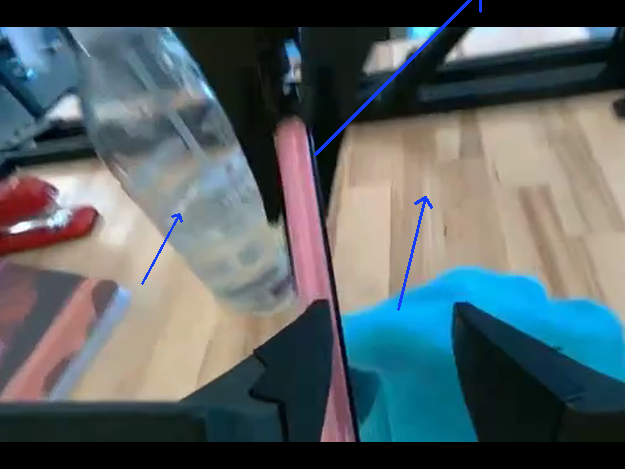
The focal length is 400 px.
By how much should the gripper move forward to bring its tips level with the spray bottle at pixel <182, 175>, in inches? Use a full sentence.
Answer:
Looking down the gripper's axis, the fingertips are behind the spray bottle at pixel <182, 175> by 4 inches.
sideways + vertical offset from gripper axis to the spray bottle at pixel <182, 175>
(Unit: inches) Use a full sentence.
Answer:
In its own frame, the gripper should go toward the spray bottle at pixel <182, 175> by 4 inches to the left and 1 inch up.
